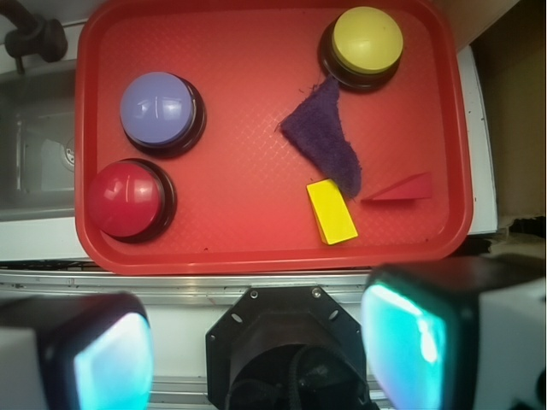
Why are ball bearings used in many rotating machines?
They reduce friction between moving parts so that shafts and wheels turn smoothly.

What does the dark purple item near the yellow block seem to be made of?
It seems to be made of soft, fuzzy fabric.

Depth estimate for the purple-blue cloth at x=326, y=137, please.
In camera coordinates, the purple-blue cloth at x=326, y=137 has a depth of 27.6 cm.

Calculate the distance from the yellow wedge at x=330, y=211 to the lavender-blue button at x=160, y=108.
Measured point to point, the yellow wedge at x=330, y=211 and the lavender-blue button at x=160, y=108 are 18.8 cm apart.

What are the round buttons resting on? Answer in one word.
Tray

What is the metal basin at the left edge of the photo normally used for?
It is normally used for washing things such as dishes or hands.

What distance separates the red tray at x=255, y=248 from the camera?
From the viewpoint of this photo, the red tray at x=255, y=248 is 28.6 cm away.

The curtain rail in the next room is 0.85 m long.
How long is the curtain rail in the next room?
0.85 m

